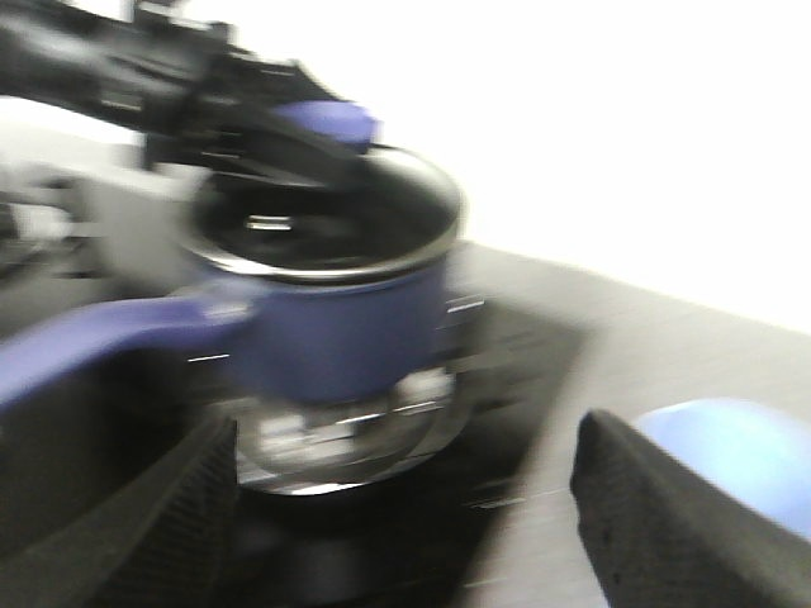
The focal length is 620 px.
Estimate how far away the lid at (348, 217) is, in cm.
34.2
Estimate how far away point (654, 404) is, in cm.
44.8
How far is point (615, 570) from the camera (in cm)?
9.9
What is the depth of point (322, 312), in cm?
29.9
